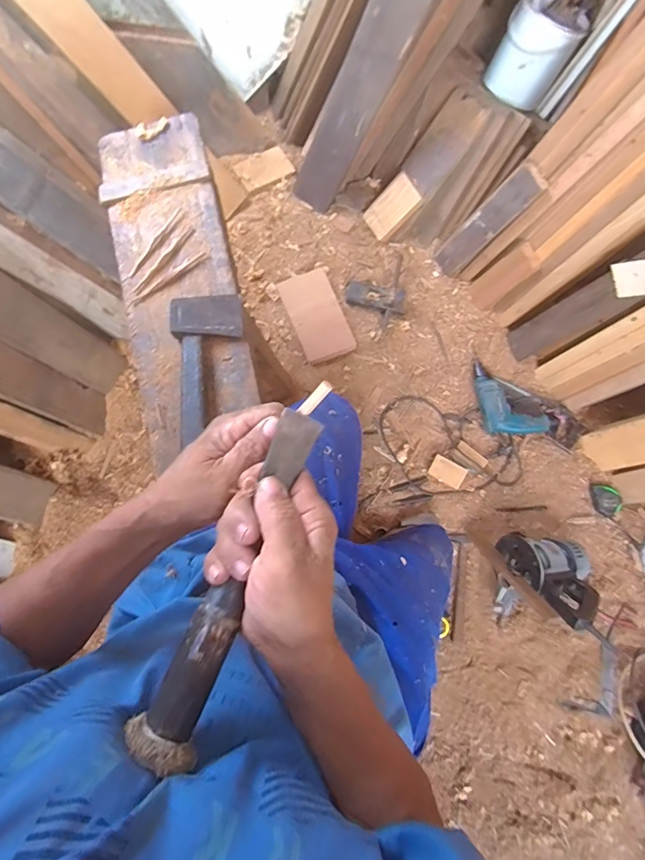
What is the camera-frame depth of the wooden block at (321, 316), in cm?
135.2
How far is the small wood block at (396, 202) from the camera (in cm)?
133.3
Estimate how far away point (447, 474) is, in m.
1.27
